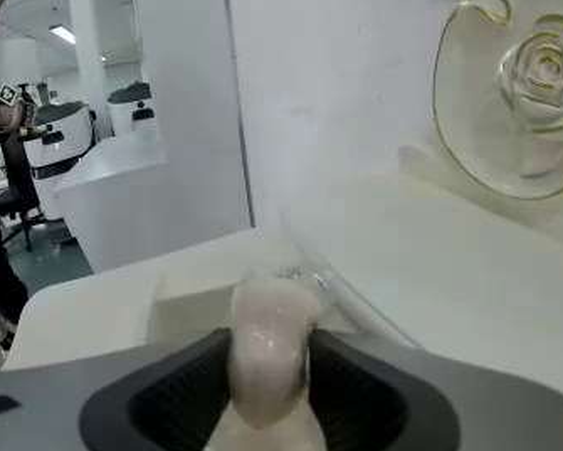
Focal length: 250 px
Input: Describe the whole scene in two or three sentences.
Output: A pale, glossy, rounded object is between two dark gripper pads, above a white surface. A clear, yellowish piece with a raised rose design is at the upper right, against a white wall. In the background on the left, there is a room with white equipment, a dark chair and a ceiling light.
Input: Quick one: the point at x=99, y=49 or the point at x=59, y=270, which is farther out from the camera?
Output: The point at x=99, y=49
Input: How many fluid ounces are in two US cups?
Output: 16 fluid ounces
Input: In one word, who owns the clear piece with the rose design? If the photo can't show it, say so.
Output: Unknown
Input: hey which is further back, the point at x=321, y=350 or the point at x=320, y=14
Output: The point at x=320, y=14
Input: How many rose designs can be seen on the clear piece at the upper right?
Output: One
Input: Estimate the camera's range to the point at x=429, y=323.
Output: 9.8cm
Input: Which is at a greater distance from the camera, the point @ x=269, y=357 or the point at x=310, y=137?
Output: The point at x=310, y=137
